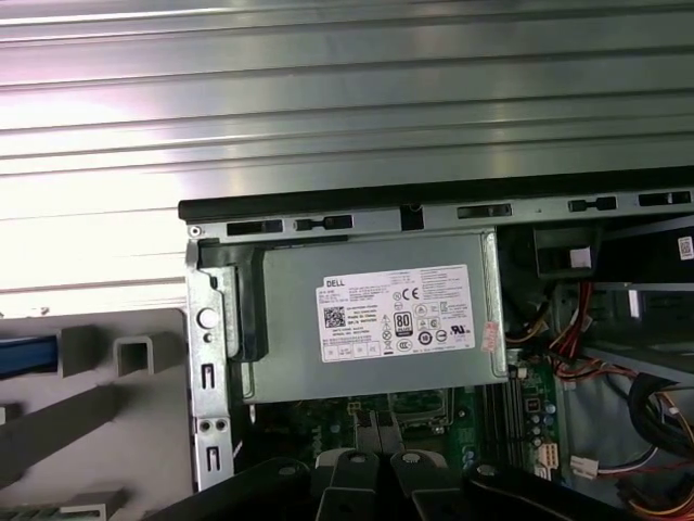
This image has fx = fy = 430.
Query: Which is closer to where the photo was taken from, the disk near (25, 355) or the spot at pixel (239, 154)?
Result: the disk near (25, 355)
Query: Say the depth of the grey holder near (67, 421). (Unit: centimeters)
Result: 29.9 centimeters
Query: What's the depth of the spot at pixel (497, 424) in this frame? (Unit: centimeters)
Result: 35.0 centimeters
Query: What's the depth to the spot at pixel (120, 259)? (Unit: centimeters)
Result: 37.4 centimeters
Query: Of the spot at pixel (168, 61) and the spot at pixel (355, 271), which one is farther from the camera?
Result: the spot at pixel (168, 61)
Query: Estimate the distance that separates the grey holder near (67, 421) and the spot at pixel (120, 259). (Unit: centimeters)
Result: 13.8 centimeters
